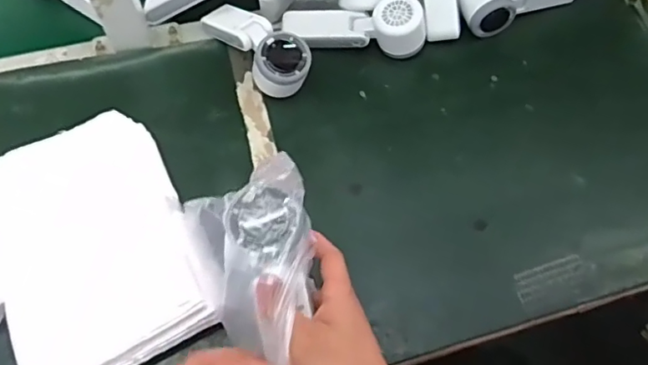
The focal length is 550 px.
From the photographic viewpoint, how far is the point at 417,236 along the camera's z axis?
53.6cm

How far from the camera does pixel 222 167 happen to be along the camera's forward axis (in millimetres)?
571

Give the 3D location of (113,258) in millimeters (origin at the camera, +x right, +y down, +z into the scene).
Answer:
(-183, 65, 503)

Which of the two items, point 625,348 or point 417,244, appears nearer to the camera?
point 417,244

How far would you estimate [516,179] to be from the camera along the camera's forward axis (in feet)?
1.847

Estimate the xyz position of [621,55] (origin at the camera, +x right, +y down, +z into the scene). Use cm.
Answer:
(36.4, -15.5, 63.8)

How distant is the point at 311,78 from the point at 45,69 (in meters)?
0.290

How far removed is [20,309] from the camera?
0.473 m

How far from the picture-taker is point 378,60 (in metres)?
0.639

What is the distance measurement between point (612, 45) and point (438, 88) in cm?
23.3

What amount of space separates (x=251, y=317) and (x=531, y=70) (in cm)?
43.8

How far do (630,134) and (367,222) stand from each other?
0.311 m

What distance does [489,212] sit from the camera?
54.5 cm

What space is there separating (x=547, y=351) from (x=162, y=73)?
1.134 m

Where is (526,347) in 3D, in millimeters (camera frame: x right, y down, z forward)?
(500, 404, 1355)

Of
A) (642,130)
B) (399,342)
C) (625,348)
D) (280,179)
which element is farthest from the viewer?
(625,348)

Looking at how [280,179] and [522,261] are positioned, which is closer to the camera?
[280,179]

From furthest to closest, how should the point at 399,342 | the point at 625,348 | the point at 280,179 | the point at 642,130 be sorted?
the point at 625,348, the point at 642,130, the point at 399,342, the point at 280,179

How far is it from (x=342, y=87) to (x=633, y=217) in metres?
0.336

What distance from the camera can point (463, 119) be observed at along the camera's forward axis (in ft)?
1.965

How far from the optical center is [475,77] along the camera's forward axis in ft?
2.065

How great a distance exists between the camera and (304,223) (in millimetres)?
409
